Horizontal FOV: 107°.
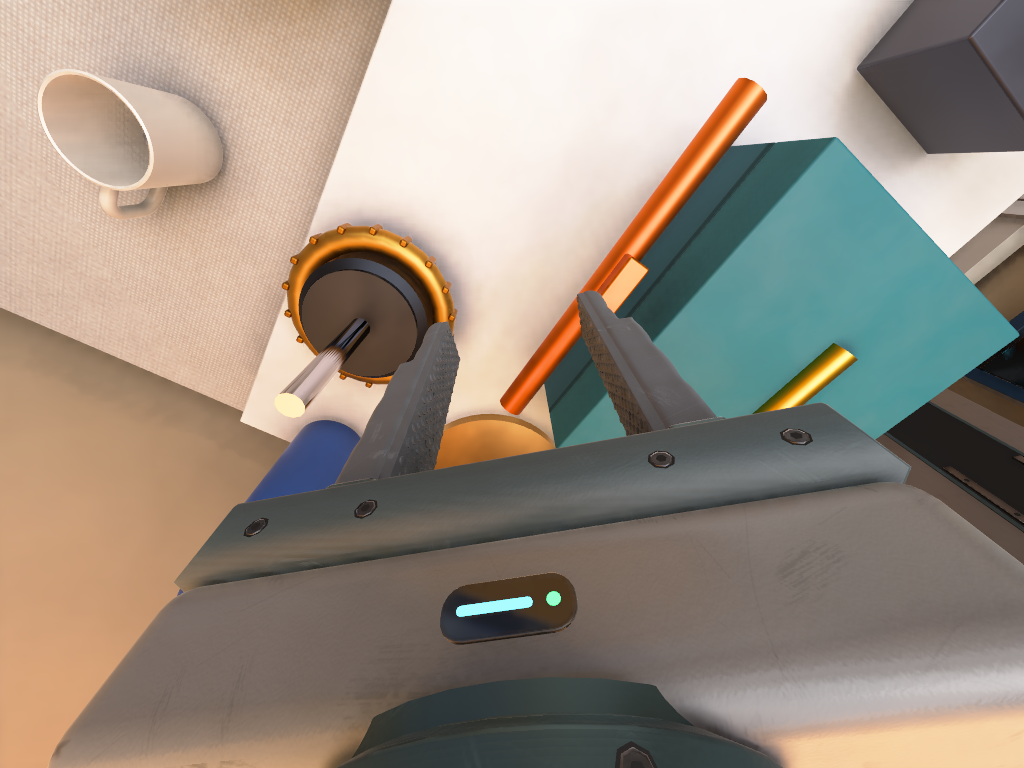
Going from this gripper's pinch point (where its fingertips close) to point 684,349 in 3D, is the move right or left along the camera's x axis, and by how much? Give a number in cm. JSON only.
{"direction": "right", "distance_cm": 11.0}

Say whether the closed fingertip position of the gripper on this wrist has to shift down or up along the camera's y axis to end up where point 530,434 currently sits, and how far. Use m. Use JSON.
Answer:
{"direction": "down", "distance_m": 0.087}

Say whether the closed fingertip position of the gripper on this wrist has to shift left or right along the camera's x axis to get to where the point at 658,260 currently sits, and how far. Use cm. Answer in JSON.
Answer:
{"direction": "right", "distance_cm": 11.0}

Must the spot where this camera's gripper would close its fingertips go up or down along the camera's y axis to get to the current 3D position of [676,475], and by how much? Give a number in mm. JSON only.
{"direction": "down", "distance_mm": 46}

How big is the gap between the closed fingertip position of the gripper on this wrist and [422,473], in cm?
13.5

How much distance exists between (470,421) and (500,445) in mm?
43

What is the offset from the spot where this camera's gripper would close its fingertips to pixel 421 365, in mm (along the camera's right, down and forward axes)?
(-40, 23, -48)

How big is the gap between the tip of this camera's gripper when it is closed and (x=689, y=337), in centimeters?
11.8

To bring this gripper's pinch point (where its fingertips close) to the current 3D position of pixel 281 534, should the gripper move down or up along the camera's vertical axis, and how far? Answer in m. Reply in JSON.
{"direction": "down", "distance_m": 0.060}

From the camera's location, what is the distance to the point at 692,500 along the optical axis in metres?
0.062

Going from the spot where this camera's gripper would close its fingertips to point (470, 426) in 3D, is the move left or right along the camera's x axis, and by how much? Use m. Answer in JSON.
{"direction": "left", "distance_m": 0.048}

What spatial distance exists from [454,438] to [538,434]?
94mm

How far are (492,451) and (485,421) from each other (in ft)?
0.119

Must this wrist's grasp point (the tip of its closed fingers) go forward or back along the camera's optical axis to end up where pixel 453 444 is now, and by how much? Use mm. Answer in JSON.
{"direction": "forward", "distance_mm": 220}

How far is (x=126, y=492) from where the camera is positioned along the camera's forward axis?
426 millimetres

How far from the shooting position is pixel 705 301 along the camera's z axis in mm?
232

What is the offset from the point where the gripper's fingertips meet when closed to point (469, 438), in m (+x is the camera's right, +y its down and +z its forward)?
(-0.049, 0.091, 0.216)

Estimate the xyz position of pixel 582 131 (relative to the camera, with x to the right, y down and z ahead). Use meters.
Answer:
(0.055, -0.197, 0.297)

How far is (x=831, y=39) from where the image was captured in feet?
0.892

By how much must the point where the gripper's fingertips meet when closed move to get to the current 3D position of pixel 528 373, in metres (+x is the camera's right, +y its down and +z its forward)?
(0.010, 0.023, 0.075)
